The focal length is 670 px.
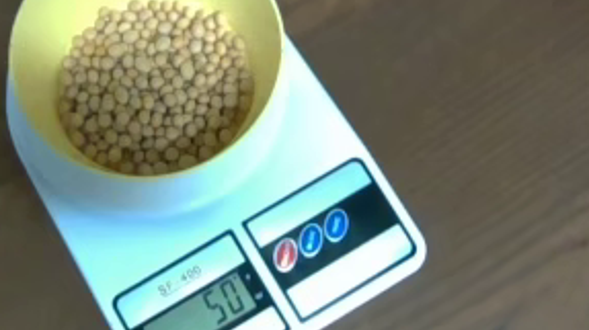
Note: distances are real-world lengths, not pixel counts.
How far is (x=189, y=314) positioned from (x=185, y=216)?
0.047 meters

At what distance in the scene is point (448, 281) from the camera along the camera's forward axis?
1.158ft

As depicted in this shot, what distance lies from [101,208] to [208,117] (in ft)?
0.217

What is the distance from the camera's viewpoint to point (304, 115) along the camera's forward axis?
0.346m

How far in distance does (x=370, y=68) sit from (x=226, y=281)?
0.476 ft

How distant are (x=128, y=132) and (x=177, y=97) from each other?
0.029 metres

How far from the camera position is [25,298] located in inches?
12.74

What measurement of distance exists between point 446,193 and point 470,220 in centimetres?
1.8

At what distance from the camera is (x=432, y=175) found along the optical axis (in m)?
0.369

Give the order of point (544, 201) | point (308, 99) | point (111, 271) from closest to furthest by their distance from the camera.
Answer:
point (111, 271)
point (308, 99)
point (544, 201)

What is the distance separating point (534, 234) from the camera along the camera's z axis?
36.6 centimetres

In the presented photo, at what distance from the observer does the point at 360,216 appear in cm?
33.8

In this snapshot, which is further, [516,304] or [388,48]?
[388,48]

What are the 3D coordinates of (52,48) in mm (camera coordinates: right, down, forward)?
(-116, -57, 306)

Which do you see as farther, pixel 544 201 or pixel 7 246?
pixel 544 201

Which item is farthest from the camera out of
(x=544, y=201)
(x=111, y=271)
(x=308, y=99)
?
(x=544, y=201)

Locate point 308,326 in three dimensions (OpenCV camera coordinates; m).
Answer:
(0.005, 0.077, 0.325)

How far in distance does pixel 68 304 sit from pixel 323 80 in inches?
7.16

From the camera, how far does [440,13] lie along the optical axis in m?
0.398

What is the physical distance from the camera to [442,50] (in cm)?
39.1

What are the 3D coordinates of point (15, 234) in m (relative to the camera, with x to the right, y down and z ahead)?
(-0.147, 0.037, 0.332)

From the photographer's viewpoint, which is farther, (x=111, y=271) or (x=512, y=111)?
(x=512, y=111)

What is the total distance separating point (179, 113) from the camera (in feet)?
1.018
